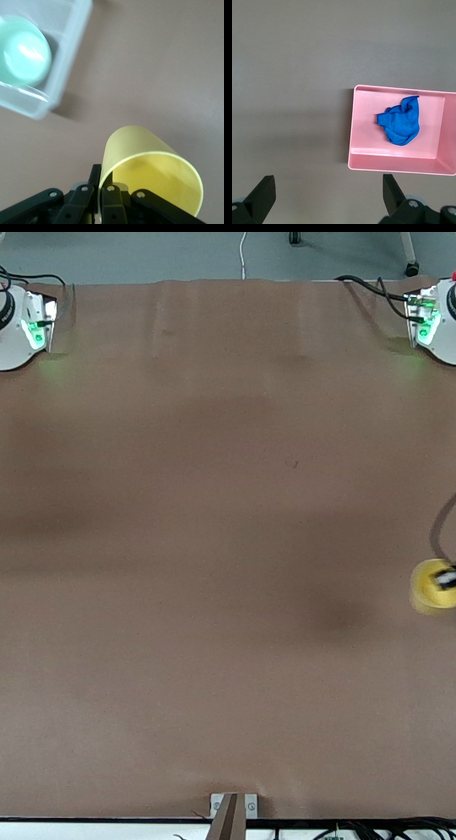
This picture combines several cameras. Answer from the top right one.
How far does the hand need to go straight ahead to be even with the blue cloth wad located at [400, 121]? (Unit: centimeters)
39.5
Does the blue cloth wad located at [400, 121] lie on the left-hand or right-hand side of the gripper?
right
